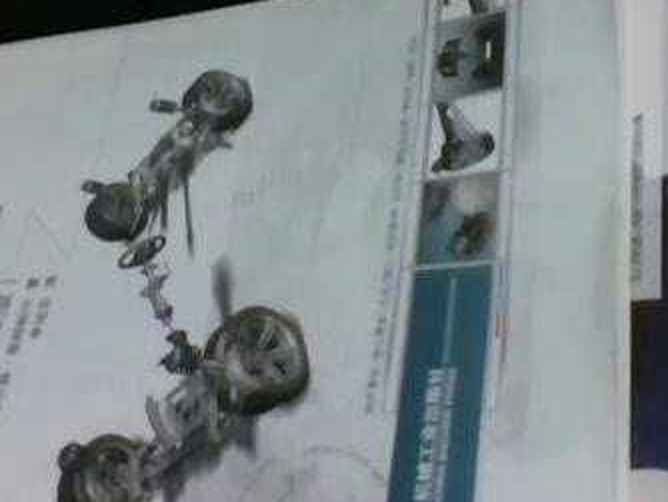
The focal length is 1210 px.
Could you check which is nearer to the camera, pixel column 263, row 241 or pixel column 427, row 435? Pixel column 427, row 435.
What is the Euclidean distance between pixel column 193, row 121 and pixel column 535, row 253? 12.1 centimeters.
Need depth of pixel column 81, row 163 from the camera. 37.4 centimeters.
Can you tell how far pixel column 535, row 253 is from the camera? 29.7 centimeters.
